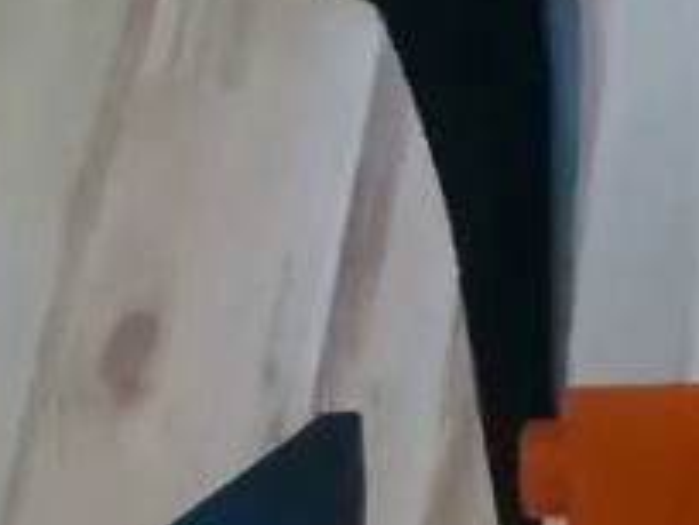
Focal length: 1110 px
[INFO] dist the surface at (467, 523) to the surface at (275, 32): 0.202 m.
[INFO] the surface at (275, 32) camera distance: 0.442 m.
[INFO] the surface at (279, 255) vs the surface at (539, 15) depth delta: 0.289 m.
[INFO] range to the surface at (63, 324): 0.403 m.
